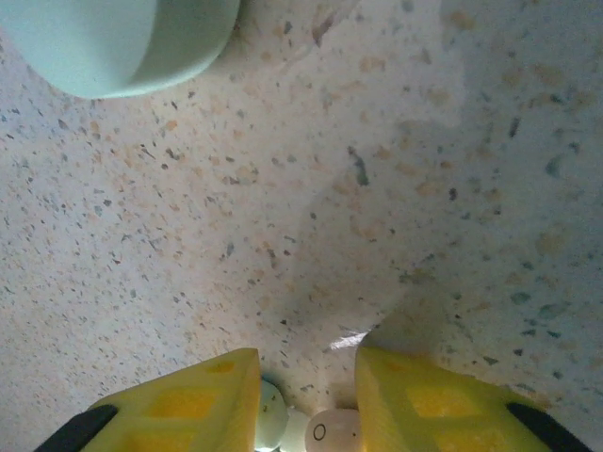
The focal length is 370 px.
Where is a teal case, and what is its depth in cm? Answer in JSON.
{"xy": [122, 38], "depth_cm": 5.0}
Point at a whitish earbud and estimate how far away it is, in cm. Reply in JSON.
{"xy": [329, 433], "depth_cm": 9.5}
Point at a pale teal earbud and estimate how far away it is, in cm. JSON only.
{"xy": [271, 415], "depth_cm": 10.5}
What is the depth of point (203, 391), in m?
0.07
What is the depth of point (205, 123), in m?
0.08
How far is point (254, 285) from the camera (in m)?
0.10
